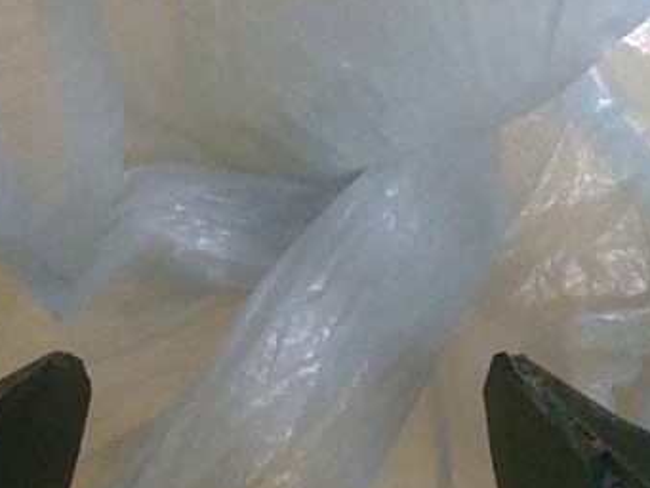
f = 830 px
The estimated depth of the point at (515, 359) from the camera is 13.9 cm.
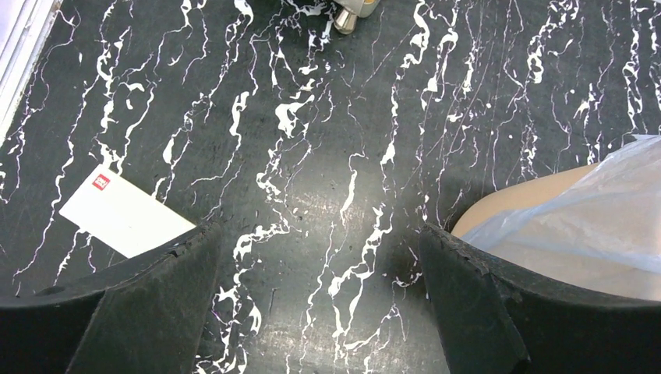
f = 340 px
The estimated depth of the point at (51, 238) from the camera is 31.8 cm.
